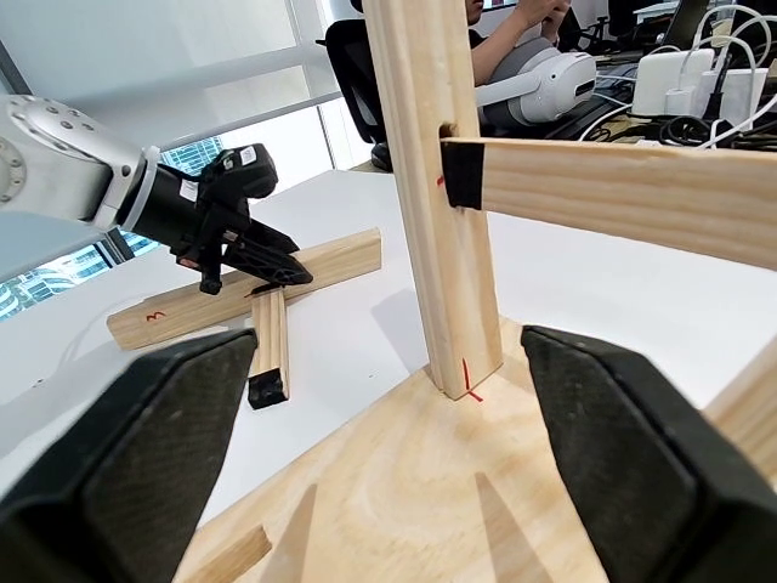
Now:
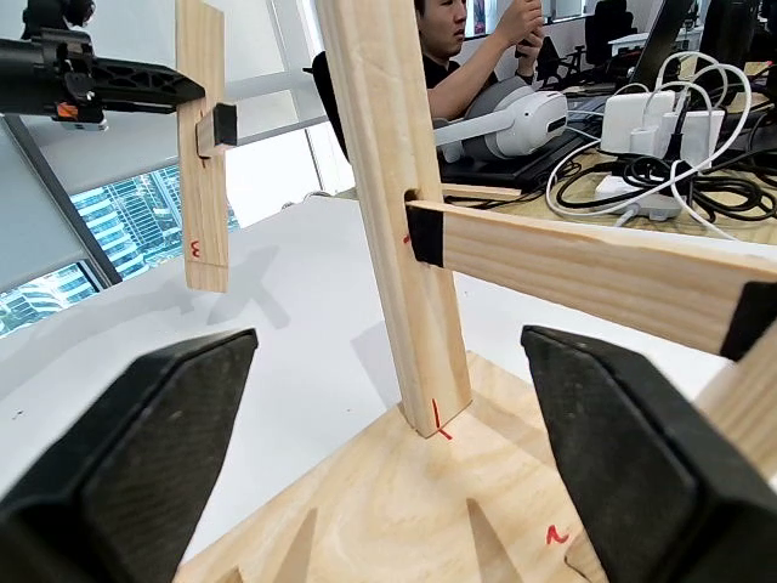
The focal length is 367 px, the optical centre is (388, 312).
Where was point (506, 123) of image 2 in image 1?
[532, 86]
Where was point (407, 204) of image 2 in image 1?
[442, 140]
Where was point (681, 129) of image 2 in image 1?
[721, 88]
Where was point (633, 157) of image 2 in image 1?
[668, 118]
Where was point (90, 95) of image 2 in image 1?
moved
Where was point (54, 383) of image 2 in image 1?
[74, 351]
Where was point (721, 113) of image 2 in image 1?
[764, 71]
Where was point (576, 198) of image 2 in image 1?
hidden
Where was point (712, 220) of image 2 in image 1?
hidden
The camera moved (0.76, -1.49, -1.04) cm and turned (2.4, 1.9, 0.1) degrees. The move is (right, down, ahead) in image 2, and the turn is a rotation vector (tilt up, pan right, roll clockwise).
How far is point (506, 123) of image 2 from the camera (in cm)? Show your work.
Same point in image 1: (532, 86)
Lens distortion: small
With the camera's turn undone = (532, 86) rotated by (-2.4, -1.9, -0.1) degrees = (514, 109)
Disparity in y = 109 - 123 = -14 px
Pixels from centre = 109 - 312 = -203 px
Depth = (focal length * move down - pixels from centre * move ahead) / disparity = (367 * (-1.49) - (-203) * (-1.04)) / (-14) = (-546.83 - 211.12) / (-14) = -757.95 / (-14) = 54.1 cm
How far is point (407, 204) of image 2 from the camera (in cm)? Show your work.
Same point in image 1: (442, 140)
Lens distortion: small
With the camera's turn undone = (442, 140) rotated by (-2.4, -1.9, -0.1) degrees = (428, 159)
Disparity in y = 159 - 204 = -45 px
Pixels from centre = 159 - 312 = -153 px
Depth = (focal length * move down - pixels from centre * move ahead) / disparity = (367 * (-1.49) - (-153) * (-1.04)) / (-45) = (-546.83 - 159.12) / (-45) = -705.95 / (-45) = 15.7 cm
